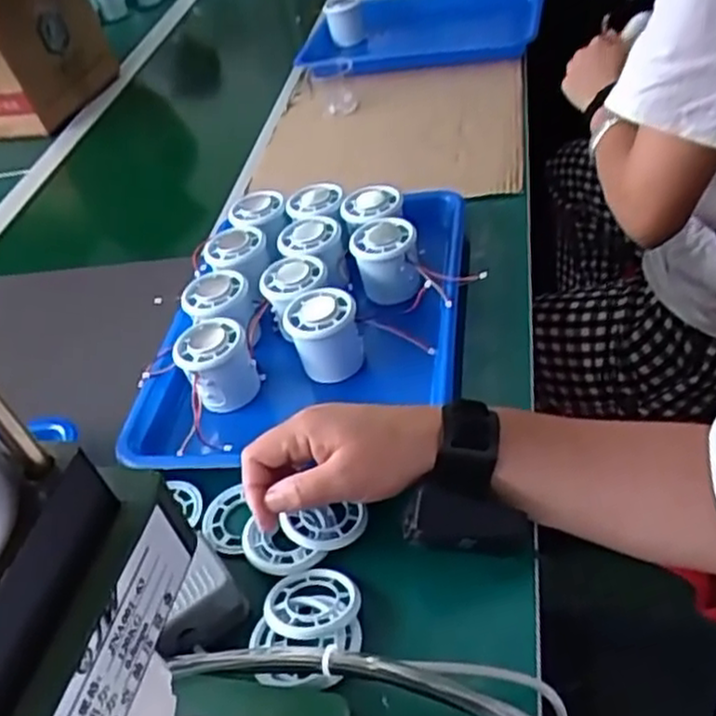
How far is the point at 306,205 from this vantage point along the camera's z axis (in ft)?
2.389

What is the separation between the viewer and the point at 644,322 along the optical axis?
0.881 meters

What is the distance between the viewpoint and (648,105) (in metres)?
0.634

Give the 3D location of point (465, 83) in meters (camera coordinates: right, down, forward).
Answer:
(0.149, -0.381, 1.033)

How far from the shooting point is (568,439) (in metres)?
0.464

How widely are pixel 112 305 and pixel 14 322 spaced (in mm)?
116

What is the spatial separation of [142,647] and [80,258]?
50.93 inches

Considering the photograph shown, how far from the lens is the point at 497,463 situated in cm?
44.8

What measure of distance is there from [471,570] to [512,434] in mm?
90

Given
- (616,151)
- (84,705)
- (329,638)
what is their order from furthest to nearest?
1. (616,151)
2. (329,638)
3. (84,705)

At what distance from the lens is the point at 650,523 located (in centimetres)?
44.7

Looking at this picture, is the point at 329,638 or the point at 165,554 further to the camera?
the point at 329,638

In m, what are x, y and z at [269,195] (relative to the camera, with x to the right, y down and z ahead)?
(-0.090, -0.164, 0.753)

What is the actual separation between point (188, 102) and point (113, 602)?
2.177 m

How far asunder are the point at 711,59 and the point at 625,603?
487 millimetres

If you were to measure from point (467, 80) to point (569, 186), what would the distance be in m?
0.350

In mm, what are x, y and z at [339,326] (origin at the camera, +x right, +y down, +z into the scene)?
(-14, -24, 580)

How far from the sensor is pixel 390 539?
19.11 inches

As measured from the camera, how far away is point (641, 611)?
2.241ft

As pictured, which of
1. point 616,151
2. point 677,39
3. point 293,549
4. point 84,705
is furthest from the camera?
point 616,151

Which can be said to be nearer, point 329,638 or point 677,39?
point 329,638

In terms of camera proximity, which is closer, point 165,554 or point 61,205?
point 165,554

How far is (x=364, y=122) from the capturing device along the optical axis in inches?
40.02
